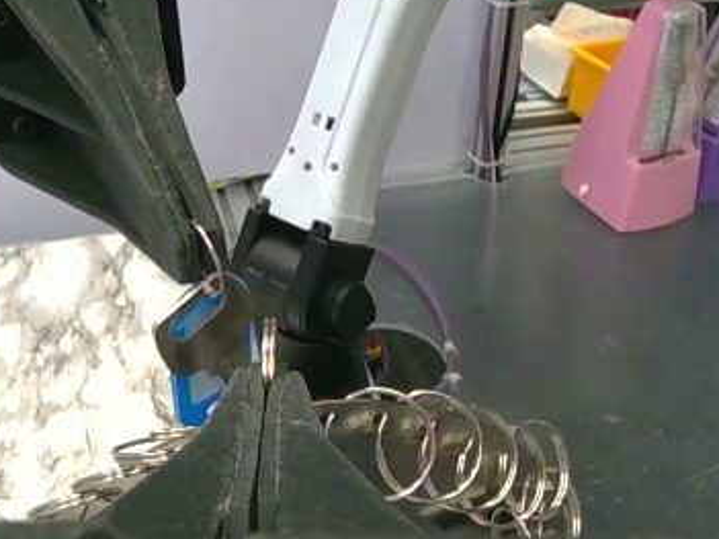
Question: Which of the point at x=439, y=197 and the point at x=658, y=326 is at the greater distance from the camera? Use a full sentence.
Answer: When the point at x=439, y=197 and the point at x=658, y=326 are compared by camera distance, the farther is the point at x=439, y=197.

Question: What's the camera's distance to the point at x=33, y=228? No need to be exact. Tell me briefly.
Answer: The scene depth at the point at x=33, y=228 is 788 millimetres.

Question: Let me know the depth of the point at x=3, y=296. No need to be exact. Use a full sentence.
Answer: The point at x=3, y=296 appears at a camera distance of 680 millimetres.

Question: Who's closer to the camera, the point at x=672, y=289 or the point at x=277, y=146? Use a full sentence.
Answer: Comparing how far the point at x=672, y=289 and the point at x=277, y=146 are from the camera, the nearer is the point at x=672, y=289.

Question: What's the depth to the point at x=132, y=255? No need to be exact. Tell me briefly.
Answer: The depth of the point at x=132, y=255 is 735 millimetres.

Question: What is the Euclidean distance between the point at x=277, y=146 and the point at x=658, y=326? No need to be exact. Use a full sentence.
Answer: The point at x=277, y=146 and the point at x=658, y=326 are 403 millimetres apart.

